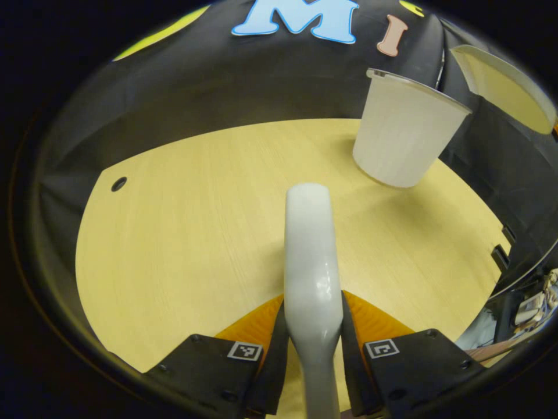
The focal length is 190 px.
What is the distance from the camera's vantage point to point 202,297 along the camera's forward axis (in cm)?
22.1

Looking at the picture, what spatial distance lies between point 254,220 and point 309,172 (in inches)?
6.73

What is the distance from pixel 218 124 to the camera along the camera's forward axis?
49.4 cm

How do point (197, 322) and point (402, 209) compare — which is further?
point (402, 209)

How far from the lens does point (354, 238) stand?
281mm

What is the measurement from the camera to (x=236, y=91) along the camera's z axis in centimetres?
40.7

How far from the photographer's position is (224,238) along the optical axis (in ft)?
0.935

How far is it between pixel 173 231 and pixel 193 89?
40.2cm

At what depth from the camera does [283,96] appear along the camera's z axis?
18.34 inches

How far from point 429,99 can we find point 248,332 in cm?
38.2

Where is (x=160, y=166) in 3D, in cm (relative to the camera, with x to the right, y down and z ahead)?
(-32.2, -12.8, 41.3)

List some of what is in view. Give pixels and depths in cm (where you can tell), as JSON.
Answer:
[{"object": "table", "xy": [183, 233], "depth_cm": 28.9}, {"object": "raised dustpan", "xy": [507, 87]}, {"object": "bin", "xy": [404, 136], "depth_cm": 25.5}, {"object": "pale broom handle", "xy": [309, 245], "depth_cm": 12.7}]

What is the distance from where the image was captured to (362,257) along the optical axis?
257 mm

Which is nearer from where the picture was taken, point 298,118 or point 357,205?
point 357,205

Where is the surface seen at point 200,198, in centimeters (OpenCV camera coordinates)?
(-15.3, -2.3, 33.9)

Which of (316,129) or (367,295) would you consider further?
(316,129)

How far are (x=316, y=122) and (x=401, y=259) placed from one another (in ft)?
1.767

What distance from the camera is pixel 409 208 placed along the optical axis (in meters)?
0.321
